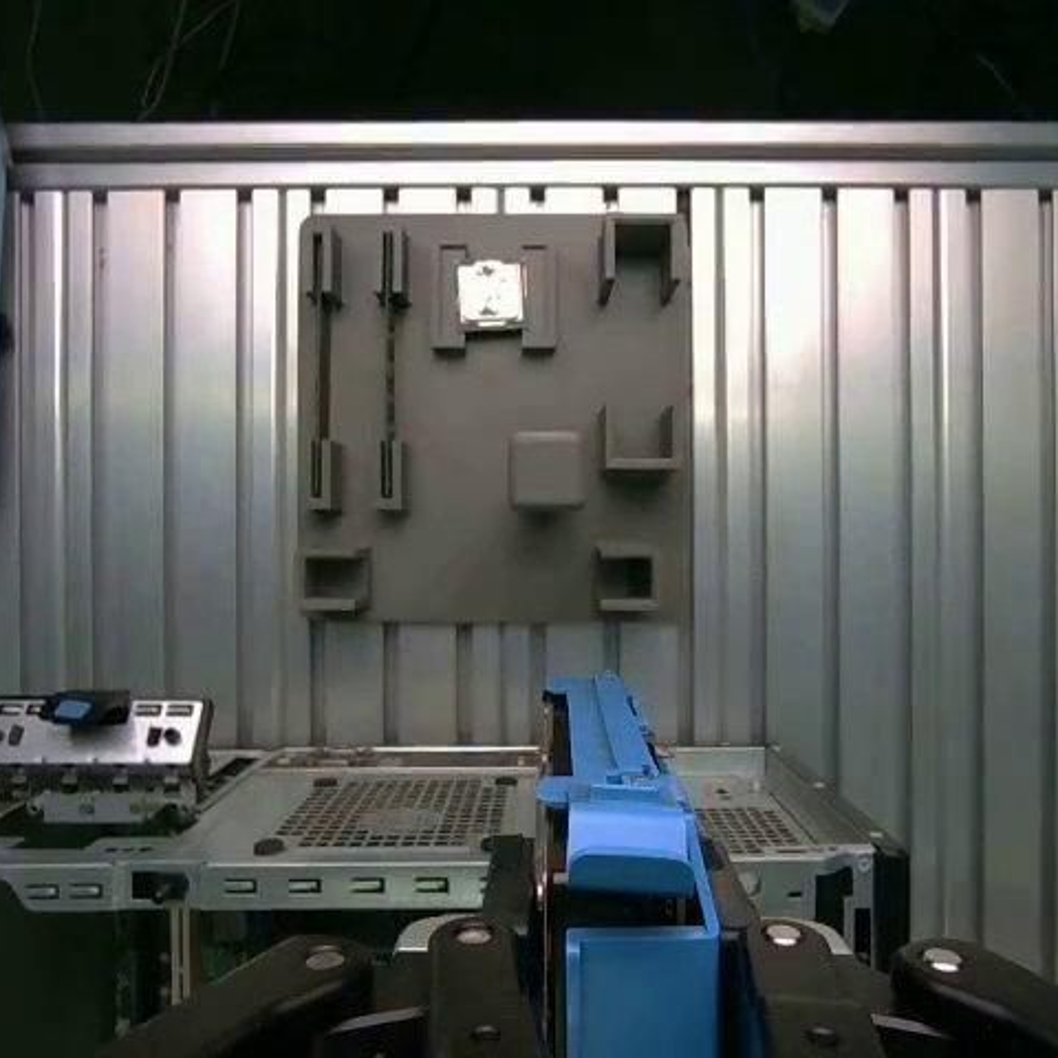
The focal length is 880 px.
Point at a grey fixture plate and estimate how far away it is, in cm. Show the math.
Location: (499, 419)
Edge pixels: (493, 214), (493, 624)
Span in pixels = 624 - 214 = 410 px
True span ~ 21.7 cm
Distance from the camera = focal length * true span / span in pixels = 880 * 21.7 / 410 = 46.6 cm
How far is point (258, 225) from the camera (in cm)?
46.8
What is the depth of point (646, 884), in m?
0.118
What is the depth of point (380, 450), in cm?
44.3
